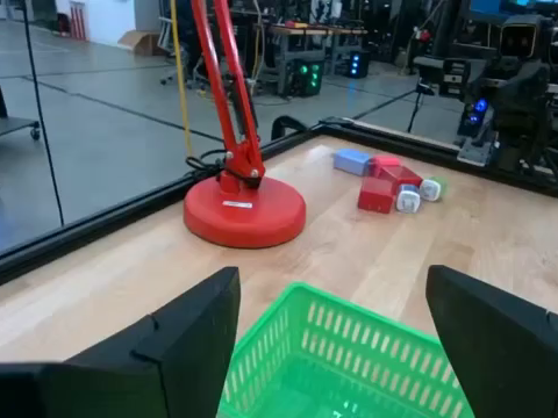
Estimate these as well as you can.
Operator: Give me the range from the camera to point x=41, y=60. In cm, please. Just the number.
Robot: 508.6
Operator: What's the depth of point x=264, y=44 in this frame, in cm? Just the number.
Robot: 464.7
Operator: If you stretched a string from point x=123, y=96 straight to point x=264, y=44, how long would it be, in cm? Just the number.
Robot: 178.3
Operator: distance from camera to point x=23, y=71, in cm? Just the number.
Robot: 416.1
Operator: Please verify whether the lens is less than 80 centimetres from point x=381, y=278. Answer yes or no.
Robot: Yes.
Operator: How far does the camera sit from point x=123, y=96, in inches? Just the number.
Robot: 160.5
